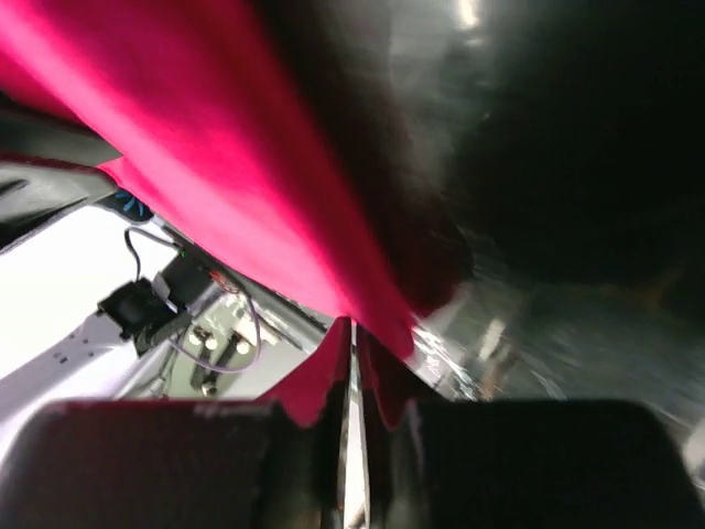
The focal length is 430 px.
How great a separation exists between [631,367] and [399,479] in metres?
0.05

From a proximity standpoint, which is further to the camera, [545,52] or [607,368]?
[607,368]

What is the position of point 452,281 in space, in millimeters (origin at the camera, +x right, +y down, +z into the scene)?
(20, 3, 91)

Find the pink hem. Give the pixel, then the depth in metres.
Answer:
[372,311], 0.123 metres

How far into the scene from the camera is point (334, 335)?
0.399ft

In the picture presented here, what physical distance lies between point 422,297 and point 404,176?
0.167 feet

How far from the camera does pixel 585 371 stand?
0.08m

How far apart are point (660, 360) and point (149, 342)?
582mm

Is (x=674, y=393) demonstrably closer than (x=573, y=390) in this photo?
Yes

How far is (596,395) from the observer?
0.09 m

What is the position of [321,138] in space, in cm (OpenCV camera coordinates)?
(-0.6, -2.4, 7.8)

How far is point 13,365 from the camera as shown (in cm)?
78.0

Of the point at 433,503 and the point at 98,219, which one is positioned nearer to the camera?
the point at 433,503

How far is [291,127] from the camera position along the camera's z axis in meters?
0.08

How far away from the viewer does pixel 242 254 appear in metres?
0.18

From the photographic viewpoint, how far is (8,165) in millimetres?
195

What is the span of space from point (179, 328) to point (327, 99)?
0.58m

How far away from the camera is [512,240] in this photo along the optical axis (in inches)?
2.45
